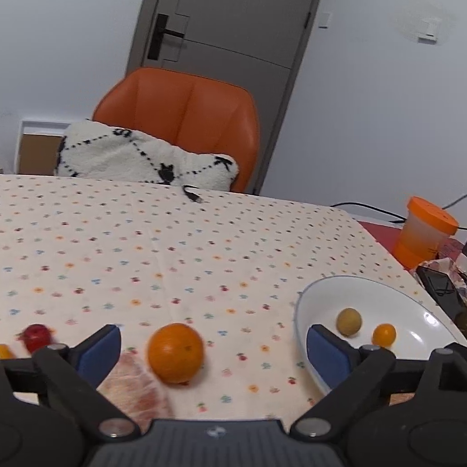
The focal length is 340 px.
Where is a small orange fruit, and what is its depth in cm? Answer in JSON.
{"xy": [174, 352], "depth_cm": 21.6}
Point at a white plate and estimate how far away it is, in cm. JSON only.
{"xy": [420, 331], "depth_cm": 31.8}
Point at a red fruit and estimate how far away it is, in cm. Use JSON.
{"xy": [37, 336], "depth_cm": 20.8}
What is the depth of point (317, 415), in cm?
6.5
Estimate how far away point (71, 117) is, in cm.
147.3
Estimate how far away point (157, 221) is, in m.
0.43
